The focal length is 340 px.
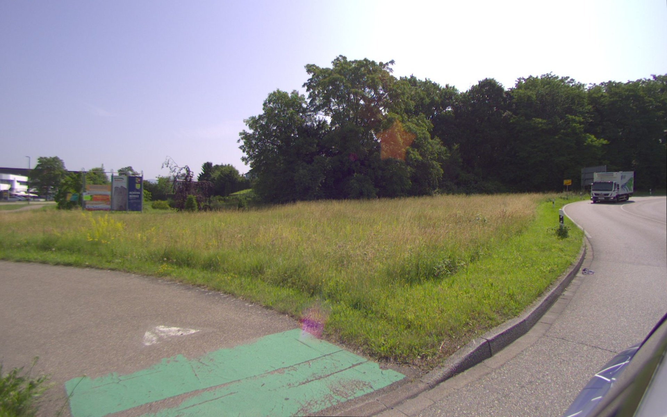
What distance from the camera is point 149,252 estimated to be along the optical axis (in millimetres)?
8395

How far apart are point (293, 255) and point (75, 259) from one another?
5.47 metres

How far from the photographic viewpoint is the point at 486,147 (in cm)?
6426

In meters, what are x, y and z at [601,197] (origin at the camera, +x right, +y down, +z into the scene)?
(32.07, -0.82, 40.52)

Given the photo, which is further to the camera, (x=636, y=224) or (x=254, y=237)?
(x=636, y=224)

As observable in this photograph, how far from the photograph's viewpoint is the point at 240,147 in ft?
165

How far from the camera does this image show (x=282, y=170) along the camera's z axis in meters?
45.7

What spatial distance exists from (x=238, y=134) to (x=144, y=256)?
146 feet

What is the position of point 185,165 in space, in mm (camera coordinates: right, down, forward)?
(-16666, -4332, 40008)

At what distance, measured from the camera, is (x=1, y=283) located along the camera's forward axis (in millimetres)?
6258

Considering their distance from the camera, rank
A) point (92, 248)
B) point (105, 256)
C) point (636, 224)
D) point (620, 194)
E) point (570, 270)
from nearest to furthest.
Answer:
point (570, 270) < point (105, 256) < point (92, 248) < point (636, 224) < point (620, 194)

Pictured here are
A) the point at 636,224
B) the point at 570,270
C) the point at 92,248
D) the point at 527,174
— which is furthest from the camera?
the point at 527,174

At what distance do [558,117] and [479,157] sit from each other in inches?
571

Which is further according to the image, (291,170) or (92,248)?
(291,170)

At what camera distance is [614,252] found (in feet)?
31.9

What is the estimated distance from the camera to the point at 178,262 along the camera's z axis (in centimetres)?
773

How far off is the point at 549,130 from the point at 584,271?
68.4m

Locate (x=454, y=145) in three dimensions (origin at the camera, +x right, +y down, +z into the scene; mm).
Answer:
(23417, -10484, 64124)

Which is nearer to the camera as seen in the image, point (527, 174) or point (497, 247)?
point (497, 247)

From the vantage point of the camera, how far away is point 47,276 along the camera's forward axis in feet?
22.1

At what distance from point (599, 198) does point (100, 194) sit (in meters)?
57.3

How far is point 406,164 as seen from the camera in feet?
143

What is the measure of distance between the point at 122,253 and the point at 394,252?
690 cm
